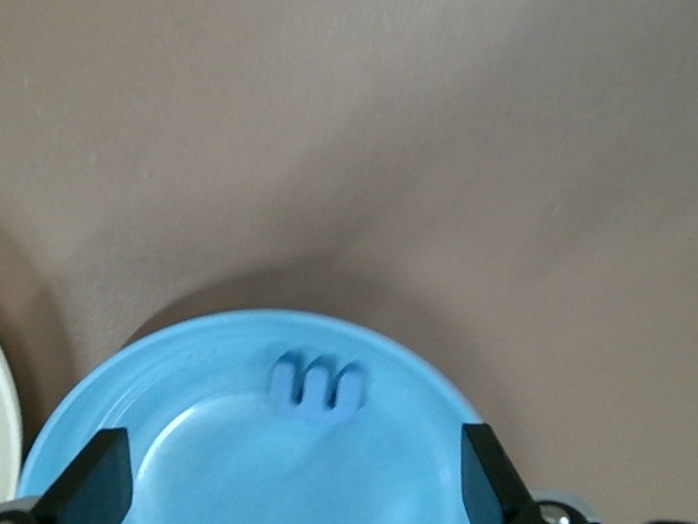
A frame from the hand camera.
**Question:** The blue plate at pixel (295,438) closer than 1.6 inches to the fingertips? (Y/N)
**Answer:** N

